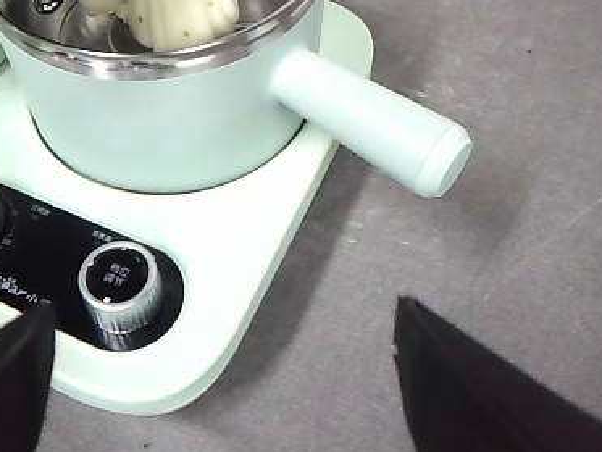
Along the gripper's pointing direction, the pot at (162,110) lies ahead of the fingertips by 18.1 centimetres.
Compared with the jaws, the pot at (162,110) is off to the left.
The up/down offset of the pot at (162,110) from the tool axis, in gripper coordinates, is 2.1 centimetres down.
